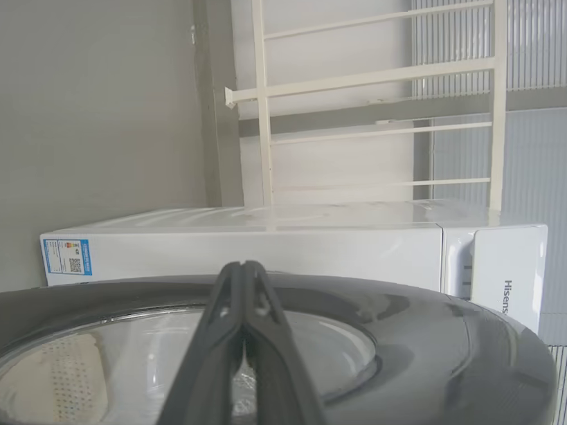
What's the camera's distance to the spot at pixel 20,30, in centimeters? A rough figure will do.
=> Close to 53 cm.
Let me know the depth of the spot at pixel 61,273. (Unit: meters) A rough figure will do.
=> Around 0.58 m.
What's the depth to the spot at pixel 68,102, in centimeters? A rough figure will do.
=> Its depth is about 63 cm.
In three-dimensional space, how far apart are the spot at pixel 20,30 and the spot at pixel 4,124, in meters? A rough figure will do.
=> About 0.17 m apart.
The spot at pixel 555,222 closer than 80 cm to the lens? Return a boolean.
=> false
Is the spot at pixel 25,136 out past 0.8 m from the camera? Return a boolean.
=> false
